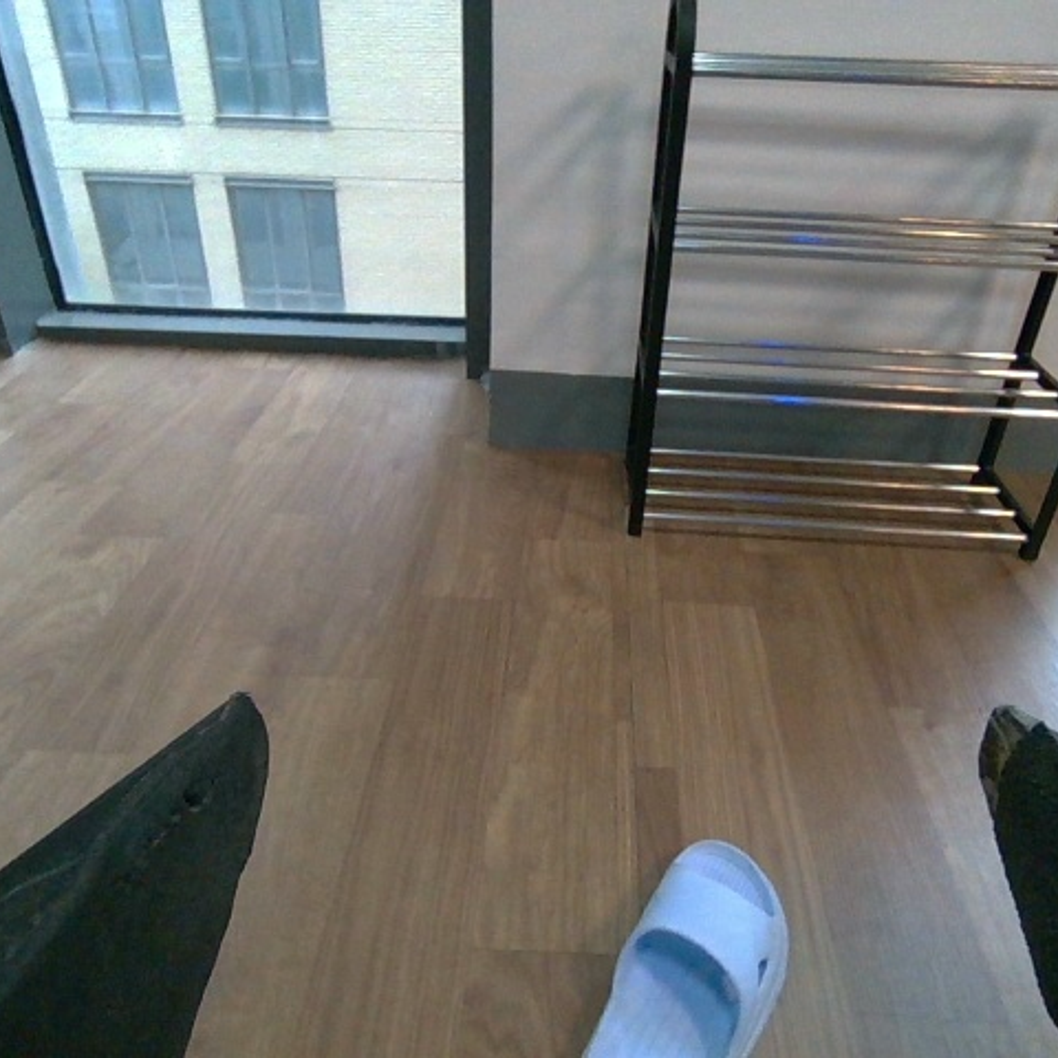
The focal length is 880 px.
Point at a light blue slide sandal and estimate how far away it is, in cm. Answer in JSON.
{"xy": [702, 968], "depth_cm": 50.6}
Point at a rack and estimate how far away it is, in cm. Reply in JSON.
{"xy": [898, 501], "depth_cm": 110.9}
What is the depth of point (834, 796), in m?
0.717
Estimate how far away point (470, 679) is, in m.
0.833
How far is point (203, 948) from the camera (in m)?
0.084
